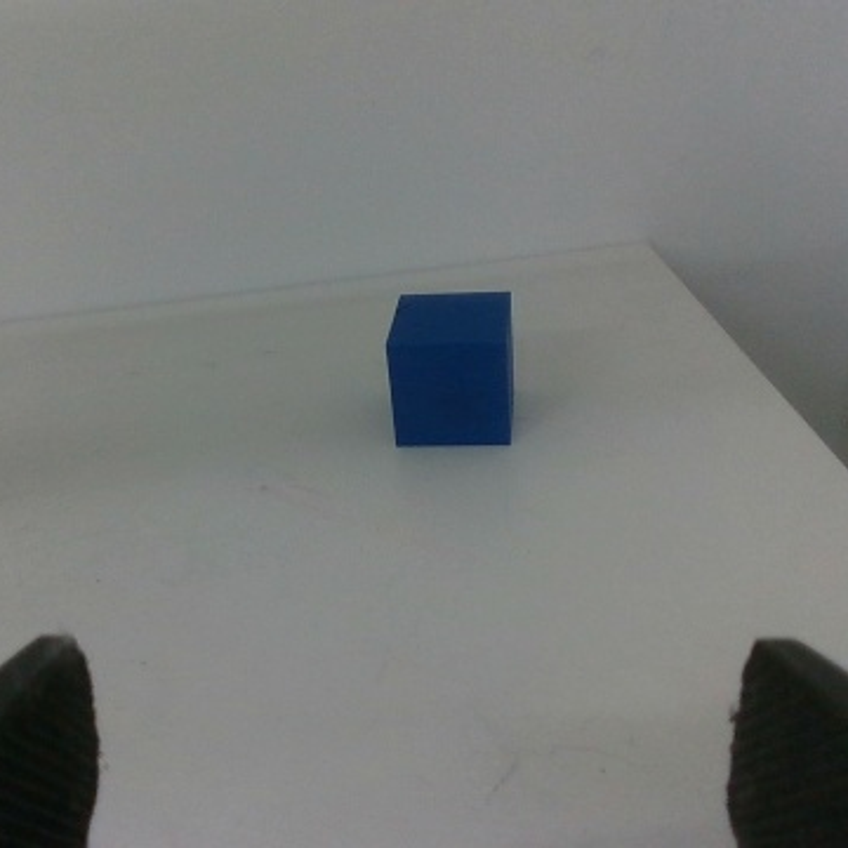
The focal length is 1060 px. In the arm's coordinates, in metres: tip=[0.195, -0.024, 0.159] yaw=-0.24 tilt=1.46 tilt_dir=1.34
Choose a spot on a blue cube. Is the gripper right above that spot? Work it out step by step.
Blue cube: at (451, 368)
Spot straight below the gripper: below the image
Error right in the image ≈ 0.022 m
Error up in the image ≈ 0.306 m
Image right, in the arm's axes = (cos(yaw), sin(yaw)) = (cos(-0.24), sin(-0.24)) = (0.971, -0.238)
Image up, in the arm's axes = (-sin(yaw), cos(yaw)) = (0.238, 0.971)
Move = error right × image right + error up × image up = 0.022 × (0.971, -0.238) + 0.306 × (0.238, 0.971) = (0.094, 0.292) m
Goal = tip + move = (0.195, -0.024) + (0.094, 0.292) = (0.289, 0.268) m
Distance to move = √(0.094² + 0.292²) = 0.307 m
Lined up (within 0.02 m)? 0.307 ≥ 0.02, so no
